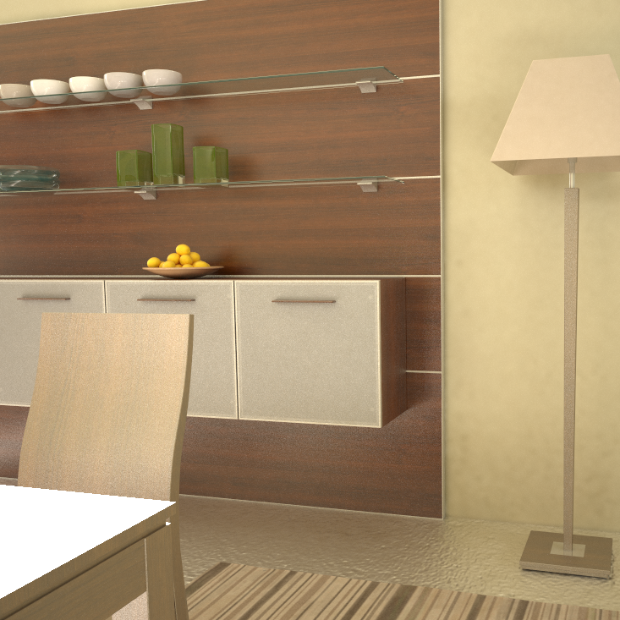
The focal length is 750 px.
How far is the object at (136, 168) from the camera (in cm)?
330.9
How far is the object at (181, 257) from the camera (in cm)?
324.2
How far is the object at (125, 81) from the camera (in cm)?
328.7
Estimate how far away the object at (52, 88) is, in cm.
340.3
